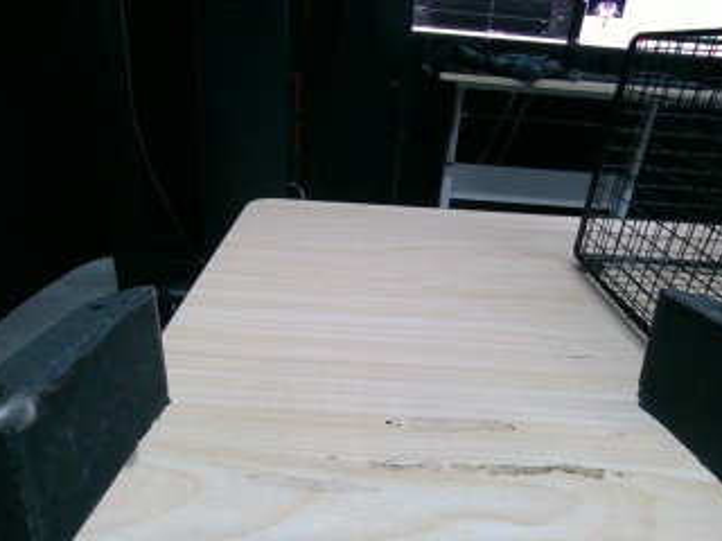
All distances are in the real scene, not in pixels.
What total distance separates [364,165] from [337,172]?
0.139 meters

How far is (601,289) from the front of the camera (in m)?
0.358

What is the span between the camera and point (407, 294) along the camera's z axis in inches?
13.12

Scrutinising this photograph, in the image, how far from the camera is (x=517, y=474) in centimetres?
19.5

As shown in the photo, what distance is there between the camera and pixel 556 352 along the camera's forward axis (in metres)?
0.280

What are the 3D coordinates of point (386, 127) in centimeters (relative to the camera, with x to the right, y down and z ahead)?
(8.5, -47.4, 162.2)

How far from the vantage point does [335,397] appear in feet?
0.763

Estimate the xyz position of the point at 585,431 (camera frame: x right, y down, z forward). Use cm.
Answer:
(10.1, 7.3, 22.1)

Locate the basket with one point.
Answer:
(718, 170)

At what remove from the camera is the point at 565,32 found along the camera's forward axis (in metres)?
1.878

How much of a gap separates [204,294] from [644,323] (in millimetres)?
278

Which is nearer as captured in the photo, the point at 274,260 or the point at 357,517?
the point at 357,517

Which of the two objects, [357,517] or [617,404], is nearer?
[357,517]

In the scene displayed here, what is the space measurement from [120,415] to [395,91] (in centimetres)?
161.1

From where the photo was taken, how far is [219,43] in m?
1.352

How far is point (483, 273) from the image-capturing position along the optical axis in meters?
0.371

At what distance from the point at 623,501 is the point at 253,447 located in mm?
146
